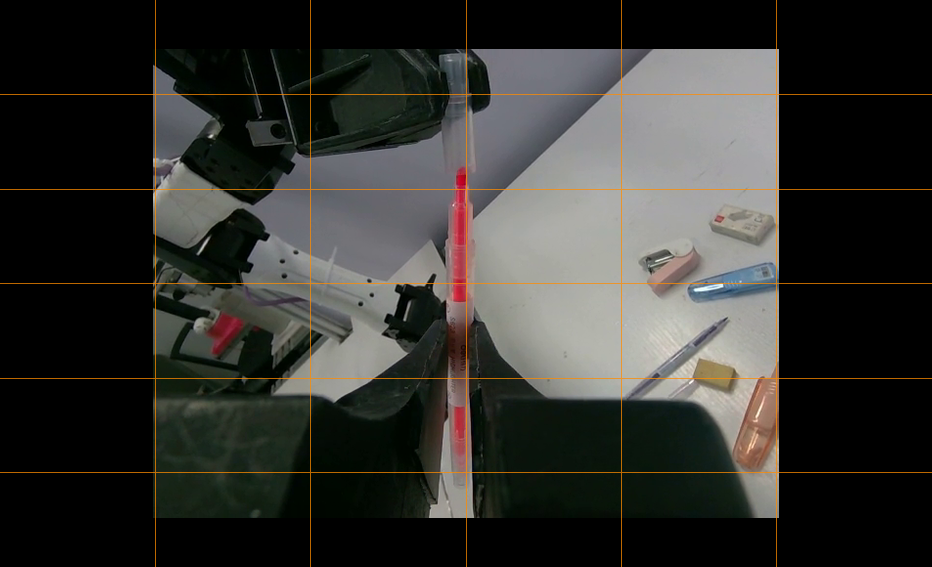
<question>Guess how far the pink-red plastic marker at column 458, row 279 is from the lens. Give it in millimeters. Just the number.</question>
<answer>125</answer>
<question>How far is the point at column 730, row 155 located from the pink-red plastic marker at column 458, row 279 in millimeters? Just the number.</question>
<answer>534</answer>
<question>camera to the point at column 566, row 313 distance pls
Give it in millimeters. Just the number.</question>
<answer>541</answer>
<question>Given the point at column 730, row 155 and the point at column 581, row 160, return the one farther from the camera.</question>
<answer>point at column 581, row 160</answer>
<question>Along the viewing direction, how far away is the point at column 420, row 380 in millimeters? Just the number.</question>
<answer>89</answer>
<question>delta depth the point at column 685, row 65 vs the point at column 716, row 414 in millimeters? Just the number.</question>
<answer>269</answer>
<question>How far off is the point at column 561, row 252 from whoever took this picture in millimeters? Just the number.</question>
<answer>604</answer>
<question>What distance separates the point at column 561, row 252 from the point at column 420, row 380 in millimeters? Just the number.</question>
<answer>541</answer>
